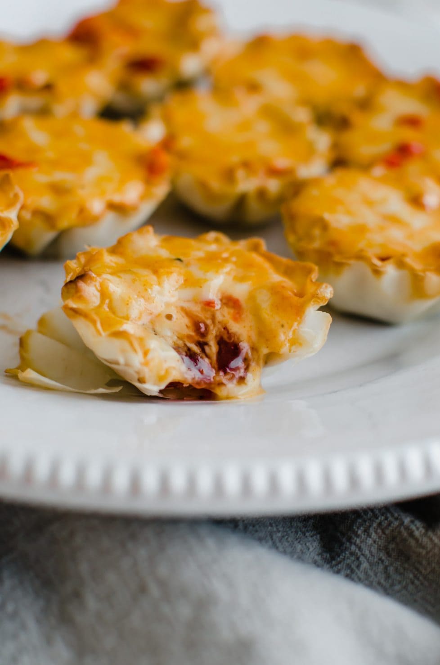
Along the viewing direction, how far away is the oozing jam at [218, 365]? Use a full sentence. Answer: The oozing jam at [218, 365] lies at roughly 17.8 centimetres from the camera.
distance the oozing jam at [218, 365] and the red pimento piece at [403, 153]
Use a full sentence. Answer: The estimated distance from the red pimento piece at [403, 153] to the oozing jam at [218, 365] is 7.8 centimetres.
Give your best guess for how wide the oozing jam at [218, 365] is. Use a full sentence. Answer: The span of the oozing jam at [218, 365] from edge to edge is 1.0 centimetres.
